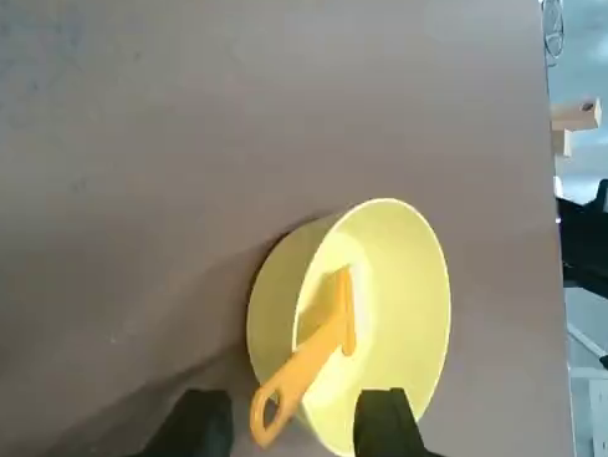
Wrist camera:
### Compare pixel [179, 122] with the yellow bowl @ [407, 315]: which one is closer to the camera?
Pixel [179, 122]

### Compare pixel [183, 359] with pixel [83, 243]: which one is closer to the camera?
Pixel [83, 243]

### Compare pixel [226, 264] with pixel [530, 301]: which one is closer to the camera?
Pixel [226, 264]

### Compare pixel [23, 243] with pixel [413, 395]: which one is closer to the camera?
Pixel [23, 243]

### need distance the yellow bowl @ [407, 315] to pixel [226, 264]
11.2 cm

